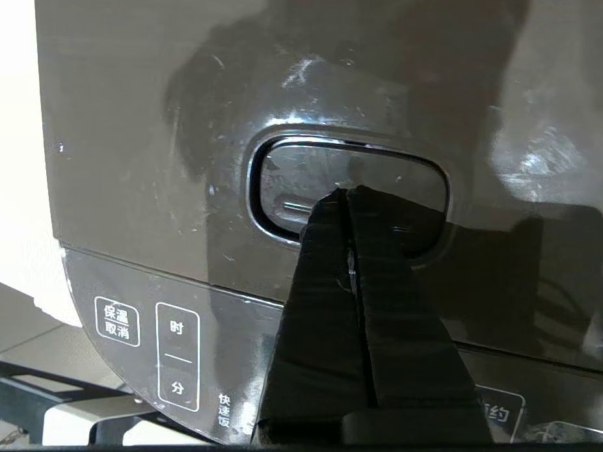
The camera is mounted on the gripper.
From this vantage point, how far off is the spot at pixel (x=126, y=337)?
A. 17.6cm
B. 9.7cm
A

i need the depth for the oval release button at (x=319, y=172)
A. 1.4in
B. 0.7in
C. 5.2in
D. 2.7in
C

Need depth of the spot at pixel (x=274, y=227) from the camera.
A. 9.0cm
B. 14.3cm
B

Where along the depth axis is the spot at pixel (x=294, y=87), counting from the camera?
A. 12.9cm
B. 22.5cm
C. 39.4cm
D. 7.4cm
A

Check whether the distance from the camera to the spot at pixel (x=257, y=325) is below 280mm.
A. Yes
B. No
A

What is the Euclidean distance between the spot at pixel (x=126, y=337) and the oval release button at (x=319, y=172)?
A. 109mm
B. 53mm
A

